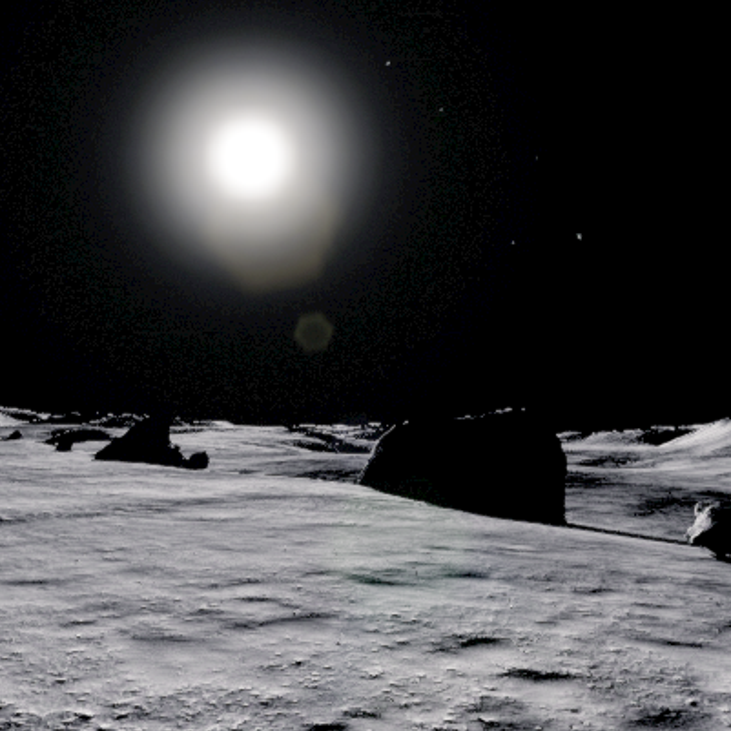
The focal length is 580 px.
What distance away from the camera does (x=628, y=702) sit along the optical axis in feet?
16.7

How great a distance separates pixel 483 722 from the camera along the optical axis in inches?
180

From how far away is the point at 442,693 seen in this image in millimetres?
5099

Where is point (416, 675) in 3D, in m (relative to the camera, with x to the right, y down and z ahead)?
(0.47, 2.99, 5.52)

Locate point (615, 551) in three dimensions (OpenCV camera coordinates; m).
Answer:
(5.99, 4.59, 14.38)

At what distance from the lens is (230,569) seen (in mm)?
10111

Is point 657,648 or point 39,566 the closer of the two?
point 657,648

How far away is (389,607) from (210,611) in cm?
240

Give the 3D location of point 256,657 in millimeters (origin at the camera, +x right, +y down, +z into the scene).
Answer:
(-1145, 3046, 5878)

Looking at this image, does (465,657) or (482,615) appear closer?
(465,657)

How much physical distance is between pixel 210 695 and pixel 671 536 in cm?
5414

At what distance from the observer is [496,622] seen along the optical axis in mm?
7399

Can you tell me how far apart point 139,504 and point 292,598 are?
13.9 metres

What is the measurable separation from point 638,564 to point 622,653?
22.8 ft

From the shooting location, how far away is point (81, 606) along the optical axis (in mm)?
7617

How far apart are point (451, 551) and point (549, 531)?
220 inches

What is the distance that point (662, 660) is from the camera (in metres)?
6.24

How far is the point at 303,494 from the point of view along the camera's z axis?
25434 millimetres

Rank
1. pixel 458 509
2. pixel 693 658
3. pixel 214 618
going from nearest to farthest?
pixel 693 658
pixel 214 618
pixel 458 509

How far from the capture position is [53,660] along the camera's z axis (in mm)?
5585

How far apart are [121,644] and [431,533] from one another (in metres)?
10.2

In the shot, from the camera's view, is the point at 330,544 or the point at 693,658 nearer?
the point at 693,658

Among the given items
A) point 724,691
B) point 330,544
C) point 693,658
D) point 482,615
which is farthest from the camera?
point 330,544
